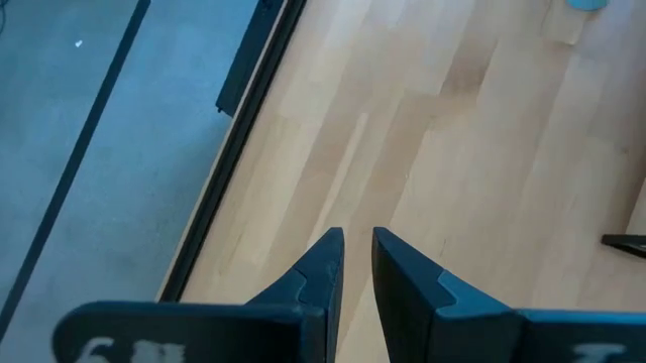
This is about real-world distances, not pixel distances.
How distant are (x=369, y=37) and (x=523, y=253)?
36.1 centimetres

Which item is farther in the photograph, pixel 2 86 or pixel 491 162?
pixel 2 86

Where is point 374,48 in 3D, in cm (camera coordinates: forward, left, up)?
(47.7, -7.2, 19.9)

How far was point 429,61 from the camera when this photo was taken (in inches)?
18.11

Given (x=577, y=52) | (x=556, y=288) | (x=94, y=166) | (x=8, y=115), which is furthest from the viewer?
(x=8, y=115)

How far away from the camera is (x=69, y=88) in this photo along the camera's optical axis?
1580mm

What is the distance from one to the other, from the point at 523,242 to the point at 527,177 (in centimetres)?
8.2

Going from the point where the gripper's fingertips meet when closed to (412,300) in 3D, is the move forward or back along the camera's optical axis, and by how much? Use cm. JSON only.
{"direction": "back", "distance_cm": 4.1}

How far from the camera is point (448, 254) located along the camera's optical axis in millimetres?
420

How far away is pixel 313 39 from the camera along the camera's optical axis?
0.497 m

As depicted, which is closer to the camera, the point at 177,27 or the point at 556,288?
the point at 556,288

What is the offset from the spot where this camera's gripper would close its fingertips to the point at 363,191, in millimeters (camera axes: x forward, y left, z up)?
(341, -42, 10)

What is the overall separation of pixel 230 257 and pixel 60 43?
1.855 m

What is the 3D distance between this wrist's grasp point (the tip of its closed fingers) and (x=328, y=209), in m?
0.347

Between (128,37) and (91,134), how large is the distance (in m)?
0.499

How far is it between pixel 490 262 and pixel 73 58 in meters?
2.017

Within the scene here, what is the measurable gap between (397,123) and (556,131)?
20.2 centimetres

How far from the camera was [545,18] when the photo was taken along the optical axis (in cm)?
43.9

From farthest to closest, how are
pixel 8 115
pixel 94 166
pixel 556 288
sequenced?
pixel 8 115 → pixel 94 166 → pixel 556 288

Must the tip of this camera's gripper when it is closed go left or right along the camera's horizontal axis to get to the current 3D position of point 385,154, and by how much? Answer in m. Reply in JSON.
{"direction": "right", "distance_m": 0.072}

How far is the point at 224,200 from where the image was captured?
48.5 cm

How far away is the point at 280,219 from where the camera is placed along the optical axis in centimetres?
46.7

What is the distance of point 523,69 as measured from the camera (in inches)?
17.13

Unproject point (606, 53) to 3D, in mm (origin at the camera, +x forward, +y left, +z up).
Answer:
(419, -363, 169)

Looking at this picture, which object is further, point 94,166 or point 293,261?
point 94,166

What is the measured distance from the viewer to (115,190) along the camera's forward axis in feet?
4.769

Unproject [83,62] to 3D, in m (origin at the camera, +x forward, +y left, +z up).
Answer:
(1.586, 1.192, 0.603)
